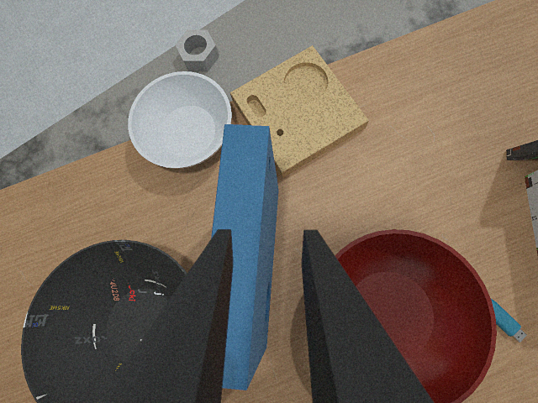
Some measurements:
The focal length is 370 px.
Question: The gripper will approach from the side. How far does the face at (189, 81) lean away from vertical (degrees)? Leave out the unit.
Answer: 24

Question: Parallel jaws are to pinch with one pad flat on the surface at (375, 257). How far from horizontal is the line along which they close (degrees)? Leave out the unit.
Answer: 47

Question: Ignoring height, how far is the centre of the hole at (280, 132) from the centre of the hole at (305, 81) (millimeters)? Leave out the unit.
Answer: 51

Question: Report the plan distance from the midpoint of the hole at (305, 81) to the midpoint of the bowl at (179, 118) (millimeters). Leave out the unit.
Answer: 110

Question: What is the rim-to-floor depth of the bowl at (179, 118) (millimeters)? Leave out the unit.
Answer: 24

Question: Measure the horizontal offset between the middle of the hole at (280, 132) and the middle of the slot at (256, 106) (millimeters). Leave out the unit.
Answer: 32

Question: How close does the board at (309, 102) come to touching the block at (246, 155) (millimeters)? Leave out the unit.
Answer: 11

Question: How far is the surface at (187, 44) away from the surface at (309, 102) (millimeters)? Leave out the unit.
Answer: 128

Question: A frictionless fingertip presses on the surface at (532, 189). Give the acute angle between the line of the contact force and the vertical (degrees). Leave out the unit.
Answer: 90

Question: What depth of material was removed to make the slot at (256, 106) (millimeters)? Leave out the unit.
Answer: 8

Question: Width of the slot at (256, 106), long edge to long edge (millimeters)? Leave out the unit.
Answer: 10

